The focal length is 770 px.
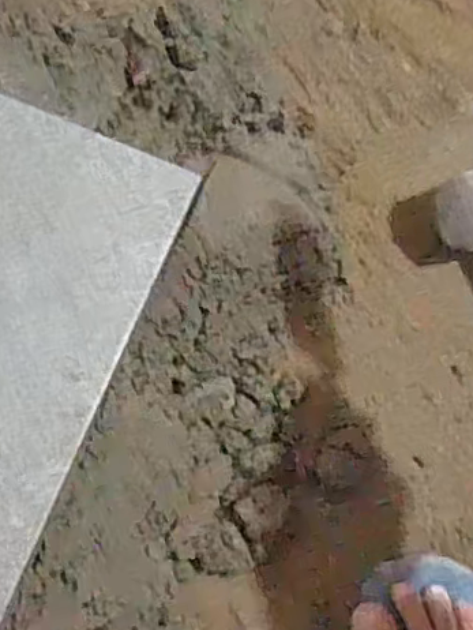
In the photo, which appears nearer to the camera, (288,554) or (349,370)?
(288,554)

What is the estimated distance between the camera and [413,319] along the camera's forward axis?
0.62 meters

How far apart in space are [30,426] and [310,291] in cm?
23.7

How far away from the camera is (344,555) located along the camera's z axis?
55.4cm

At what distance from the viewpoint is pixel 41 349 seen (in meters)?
0.52

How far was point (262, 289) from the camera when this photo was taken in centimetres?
59.6

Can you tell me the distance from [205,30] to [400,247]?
23.7 cm

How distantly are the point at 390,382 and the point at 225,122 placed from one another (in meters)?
0.24

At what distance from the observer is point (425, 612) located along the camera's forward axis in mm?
540

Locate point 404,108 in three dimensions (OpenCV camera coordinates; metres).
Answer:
(0.141, -0.174, 0.676)

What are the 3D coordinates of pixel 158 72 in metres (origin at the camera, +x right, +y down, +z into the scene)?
(-0.063, -0.191, 0.614)

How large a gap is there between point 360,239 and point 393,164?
74mm

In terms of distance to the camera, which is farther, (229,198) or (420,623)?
(229,198)

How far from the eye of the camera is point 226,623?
0.53 m

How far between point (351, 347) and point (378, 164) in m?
0.16

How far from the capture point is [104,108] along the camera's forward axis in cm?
61.0

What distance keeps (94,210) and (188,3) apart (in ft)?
0.69

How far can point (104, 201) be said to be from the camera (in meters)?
0.56

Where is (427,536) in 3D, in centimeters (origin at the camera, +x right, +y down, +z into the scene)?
(14.0, 16.4, 57.4)

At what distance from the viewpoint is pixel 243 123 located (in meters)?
0.61
